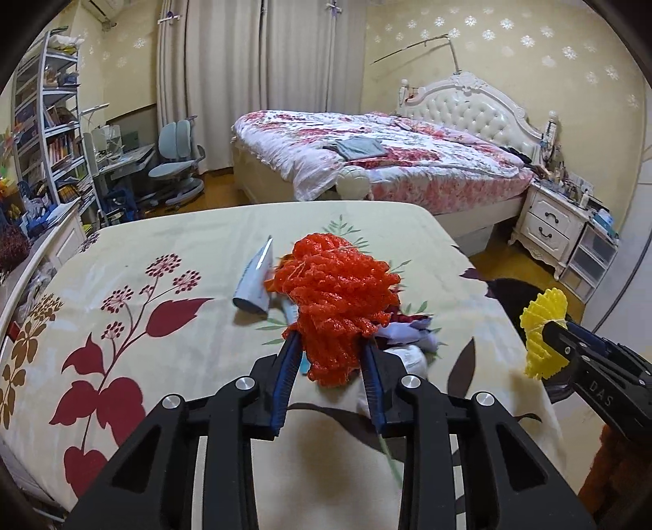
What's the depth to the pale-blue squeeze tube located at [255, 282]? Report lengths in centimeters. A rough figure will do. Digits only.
24
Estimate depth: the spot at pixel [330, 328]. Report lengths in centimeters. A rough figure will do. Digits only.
10
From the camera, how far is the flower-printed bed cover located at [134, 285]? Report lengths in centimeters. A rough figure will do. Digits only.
26
